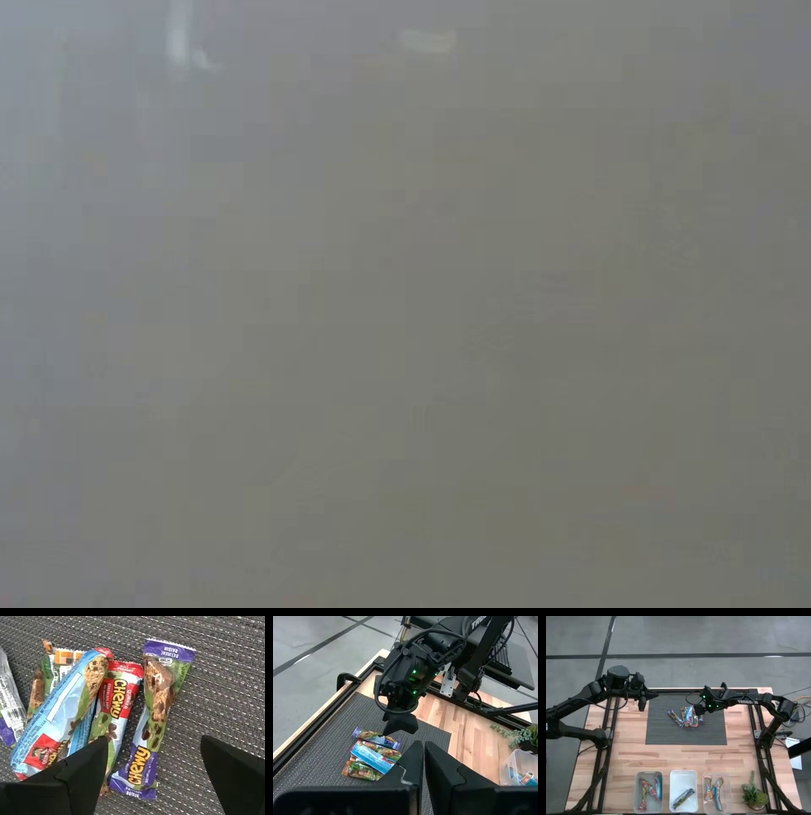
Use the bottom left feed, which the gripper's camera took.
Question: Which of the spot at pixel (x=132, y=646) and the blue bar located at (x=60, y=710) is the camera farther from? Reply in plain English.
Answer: In this photo, of the spot at pixel (x=132, y=646) and the blue bar located at (x=60, y=710), the more distant one is the spot at pixel (x=132, y=646).

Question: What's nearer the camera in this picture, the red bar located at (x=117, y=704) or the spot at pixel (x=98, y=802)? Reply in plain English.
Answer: Of the spot at pixel (x=98, y=802) and the red bar located at (x=117, y=704), the one nearer the lens is the red bar located at (x=117, y=704).

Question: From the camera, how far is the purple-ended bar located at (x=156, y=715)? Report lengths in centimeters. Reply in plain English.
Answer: The purple-ended bar located at (x=156, y=715) has a depth from the camera of 13.3 cm.

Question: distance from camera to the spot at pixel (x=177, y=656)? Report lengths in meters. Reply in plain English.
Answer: The depth of the spot at pixel (x=177, y=656) is 0.146 m.

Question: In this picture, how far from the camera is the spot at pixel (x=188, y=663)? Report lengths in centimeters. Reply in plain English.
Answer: Relative to the camera, the spot at pixel (x=188, y=663) sits at a depth of 14.6 cm.

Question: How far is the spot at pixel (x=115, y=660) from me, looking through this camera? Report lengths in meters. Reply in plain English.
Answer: The spot at pixel (x=115, y=660) sits 0.158 m from the camera.

